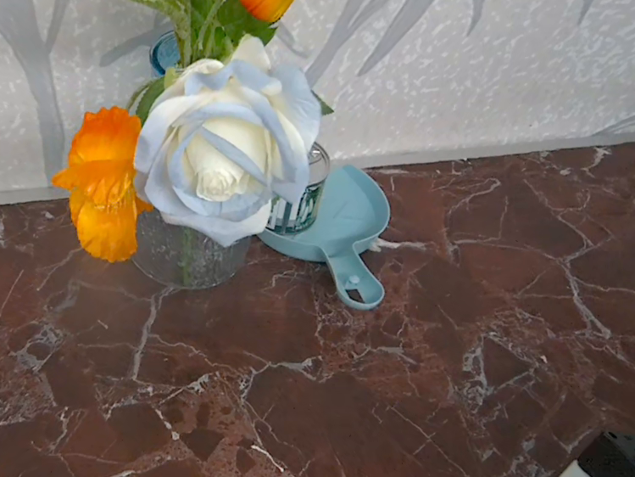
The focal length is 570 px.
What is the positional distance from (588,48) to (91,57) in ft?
1.829

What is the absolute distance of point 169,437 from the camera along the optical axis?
429mm

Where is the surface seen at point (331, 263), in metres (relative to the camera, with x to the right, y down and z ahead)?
(0.006, 0.020, 0.540)

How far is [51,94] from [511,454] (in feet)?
1.602

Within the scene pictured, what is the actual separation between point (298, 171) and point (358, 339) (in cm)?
32.3

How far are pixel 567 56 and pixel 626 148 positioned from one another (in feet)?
0.444

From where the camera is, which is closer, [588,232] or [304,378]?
[304,378]

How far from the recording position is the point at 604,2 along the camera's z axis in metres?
0.719

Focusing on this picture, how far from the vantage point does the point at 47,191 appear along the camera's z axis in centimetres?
55.7

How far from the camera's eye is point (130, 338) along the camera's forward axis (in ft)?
1.559

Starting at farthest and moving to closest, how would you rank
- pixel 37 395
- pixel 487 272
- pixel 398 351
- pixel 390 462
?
pixel 487 272
pixel 398 351
pixel 390 462
pixel 37 395

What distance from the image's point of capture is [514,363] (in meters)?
0.563

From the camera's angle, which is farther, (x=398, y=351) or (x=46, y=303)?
(x=398, y=351)

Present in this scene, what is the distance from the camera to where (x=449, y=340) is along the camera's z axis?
1.844ft

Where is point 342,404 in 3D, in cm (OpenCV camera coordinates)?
(1.4, 12.4, 49.1)

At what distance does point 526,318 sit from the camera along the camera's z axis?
0.600 m

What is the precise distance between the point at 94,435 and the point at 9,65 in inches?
12.90

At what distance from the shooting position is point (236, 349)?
496 millimetres

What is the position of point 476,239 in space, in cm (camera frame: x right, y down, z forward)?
(14.6, 0.0, 65.6)

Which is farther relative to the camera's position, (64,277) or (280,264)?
(280,264)

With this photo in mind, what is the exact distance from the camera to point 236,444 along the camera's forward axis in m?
0.443

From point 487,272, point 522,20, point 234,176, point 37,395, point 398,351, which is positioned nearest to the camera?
point 234,176
